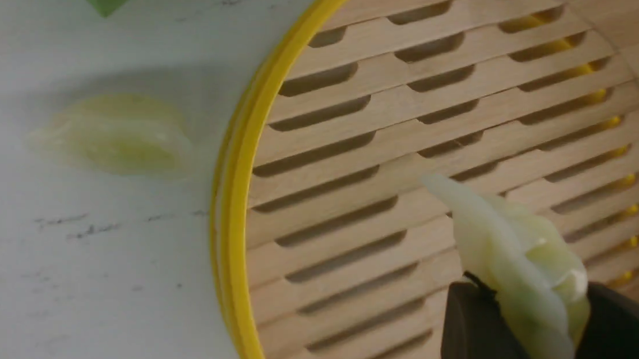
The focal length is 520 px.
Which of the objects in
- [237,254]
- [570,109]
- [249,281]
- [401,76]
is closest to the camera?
[237,254]

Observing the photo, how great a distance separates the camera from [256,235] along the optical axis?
19.4 cm

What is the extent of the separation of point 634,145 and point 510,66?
0.240 feet

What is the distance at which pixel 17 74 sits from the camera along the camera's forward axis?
205 millimetres

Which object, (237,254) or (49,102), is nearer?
(237,254)

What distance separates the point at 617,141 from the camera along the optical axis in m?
0.241

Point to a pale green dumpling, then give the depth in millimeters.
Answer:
(516,261), 106 millimeters

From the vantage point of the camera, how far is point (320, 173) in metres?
0.201

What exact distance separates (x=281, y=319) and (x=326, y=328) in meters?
0.018

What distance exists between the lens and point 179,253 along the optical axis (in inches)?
8.53

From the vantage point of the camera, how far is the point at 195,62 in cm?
22.5

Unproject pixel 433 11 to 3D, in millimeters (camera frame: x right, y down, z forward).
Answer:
(48, -71, 221)

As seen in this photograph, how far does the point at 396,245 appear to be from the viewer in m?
0.210

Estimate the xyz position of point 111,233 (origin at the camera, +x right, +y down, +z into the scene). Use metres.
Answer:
(-0.084, 0.022, 0.210)

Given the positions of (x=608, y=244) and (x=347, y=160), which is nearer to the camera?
(x=347, y=160)

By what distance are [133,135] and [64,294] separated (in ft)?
0.224

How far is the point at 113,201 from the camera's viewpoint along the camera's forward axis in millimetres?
211

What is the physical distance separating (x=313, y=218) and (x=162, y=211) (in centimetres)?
6.5
